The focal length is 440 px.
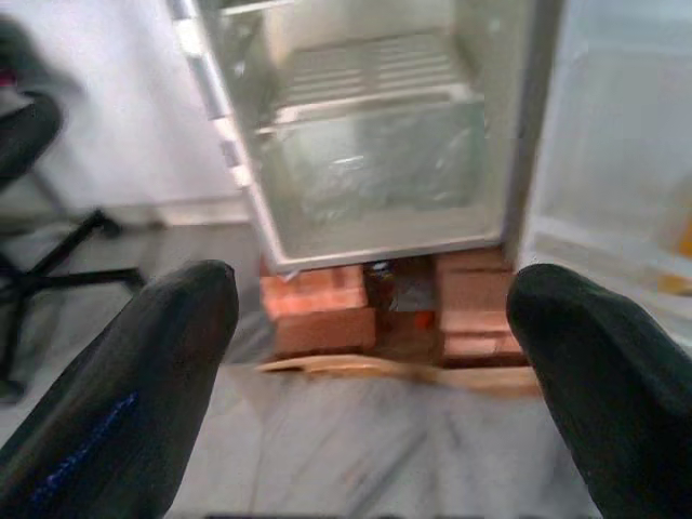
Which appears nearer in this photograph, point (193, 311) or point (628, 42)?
point (193, 311)

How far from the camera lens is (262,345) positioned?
966 millimetres

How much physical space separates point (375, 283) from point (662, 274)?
595 millimetres

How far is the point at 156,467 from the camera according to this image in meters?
0.066

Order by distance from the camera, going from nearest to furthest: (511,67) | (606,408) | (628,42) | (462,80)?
(606,408)
(628,42)
(511,67)
(462,80)

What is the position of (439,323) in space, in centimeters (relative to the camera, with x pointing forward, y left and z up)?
(80.4, -16.4, -11.9)

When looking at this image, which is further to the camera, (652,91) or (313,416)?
(313,416)

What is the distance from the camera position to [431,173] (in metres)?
0.801

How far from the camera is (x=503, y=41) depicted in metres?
0.582

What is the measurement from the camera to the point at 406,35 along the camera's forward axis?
0.845 metres

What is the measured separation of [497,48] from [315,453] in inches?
28.13

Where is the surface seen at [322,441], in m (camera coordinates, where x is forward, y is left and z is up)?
(0.802, 0.047, -0.333)

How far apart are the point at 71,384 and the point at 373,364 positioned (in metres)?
0.810

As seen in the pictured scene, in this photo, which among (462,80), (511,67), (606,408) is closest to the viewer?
(606,408)

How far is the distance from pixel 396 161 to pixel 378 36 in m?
0.267

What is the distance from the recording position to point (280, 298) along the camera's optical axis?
0.893 meters

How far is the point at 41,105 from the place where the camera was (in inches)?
35.32

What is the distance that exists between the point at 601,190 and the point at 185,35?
21.92 inches

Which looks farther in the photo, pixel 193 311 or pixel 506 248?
pixel 506 248

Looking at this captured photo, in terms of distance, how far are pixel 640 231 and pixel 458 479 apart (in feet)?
1.548

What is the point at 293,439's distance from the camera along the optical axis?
31.93 inches

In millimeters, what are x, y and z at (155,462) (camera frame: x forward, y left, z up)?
(66, 29, -30)

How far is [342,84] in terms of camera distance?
2.387 feet
